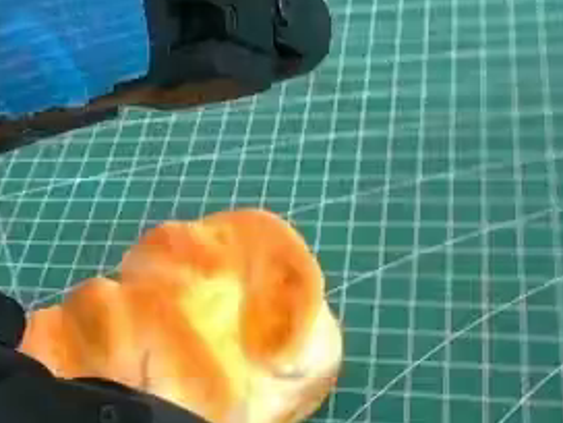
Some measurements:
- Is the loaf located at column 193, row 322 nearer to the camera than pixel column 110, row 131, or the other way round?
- The loaf located at column 193, row 322.
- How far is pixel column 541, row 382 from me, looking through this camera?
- 215 mm.
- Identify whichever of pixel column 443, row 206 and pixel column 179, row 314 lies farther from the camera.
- Pixel column 443, row 206.
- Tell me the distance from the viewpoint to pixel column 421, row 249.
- 248 mm.
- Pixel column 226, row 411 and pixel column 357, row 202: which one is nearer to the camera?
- Pixel column 226, row 411.
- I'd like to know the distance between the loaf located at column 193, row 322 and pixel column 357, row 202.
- 97 mm.
